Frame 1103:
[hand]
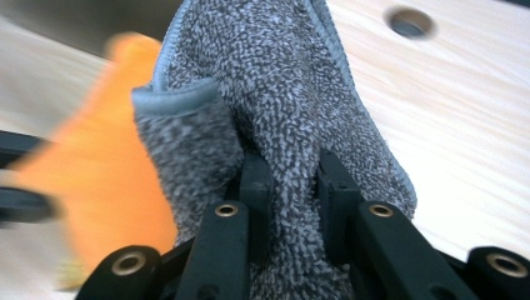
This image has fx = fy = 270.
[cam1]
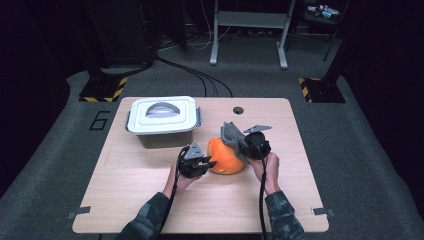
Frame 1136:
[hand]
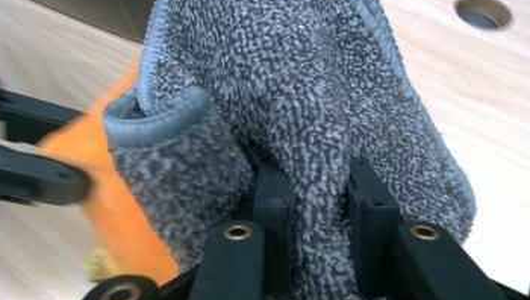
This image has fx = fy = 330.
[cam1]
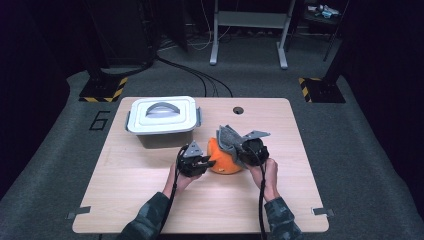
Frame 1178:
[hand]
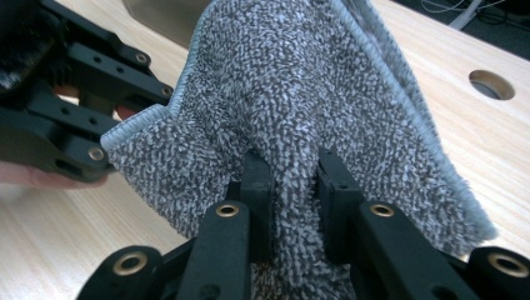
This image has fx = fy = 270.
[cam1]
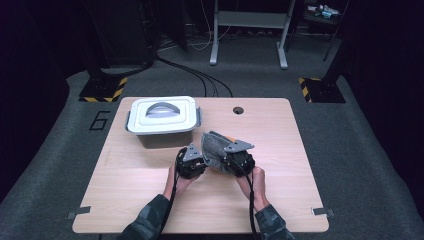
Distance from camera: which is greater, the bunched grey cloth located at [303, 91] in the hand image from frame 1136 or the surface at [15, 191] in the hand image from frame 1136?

The surface at [15, 191] in the hand image from frame 1136

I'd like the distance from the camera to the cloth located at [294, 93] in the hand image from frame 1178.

Approximately 3.7 inches

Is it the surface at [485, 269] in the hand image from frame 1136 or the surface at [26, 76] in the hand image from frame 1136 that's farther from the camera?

The surface at [26, 76] in the hand image from frame 1136

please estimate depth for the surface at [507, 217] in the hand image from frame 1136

Approximately 7.5 inches

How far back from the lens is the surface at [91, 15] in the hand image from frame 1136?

Approximately 11.3 inches

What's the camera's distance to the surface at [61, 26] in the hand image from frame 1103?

Approximately 11.2 inches

